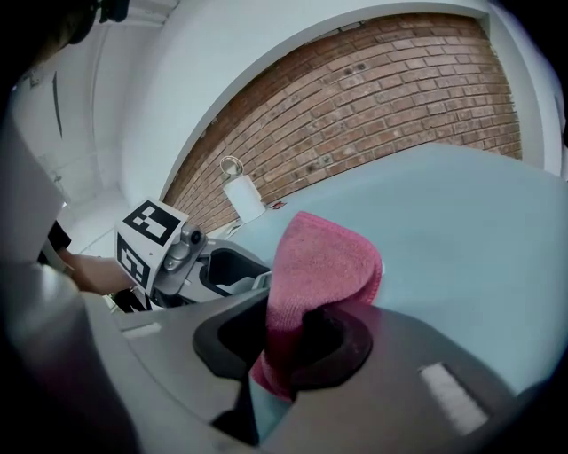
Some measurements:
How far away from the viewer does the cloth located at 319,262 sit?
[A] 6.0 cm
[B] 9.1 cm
B
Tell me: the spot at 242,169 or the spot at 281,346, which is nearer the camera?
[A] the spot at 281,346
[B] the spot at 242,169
A
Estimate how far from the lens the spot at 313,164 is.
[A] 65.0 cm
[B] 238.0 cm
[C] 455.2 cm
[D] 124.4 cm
A
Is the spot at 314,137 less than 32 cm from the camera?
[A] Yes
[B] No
B
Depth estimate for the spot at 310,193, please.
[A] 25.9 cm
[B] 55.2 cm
B
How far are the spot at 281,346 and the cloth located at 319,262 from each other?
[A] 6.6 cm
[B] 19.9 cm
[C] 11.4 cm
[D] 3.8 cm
A
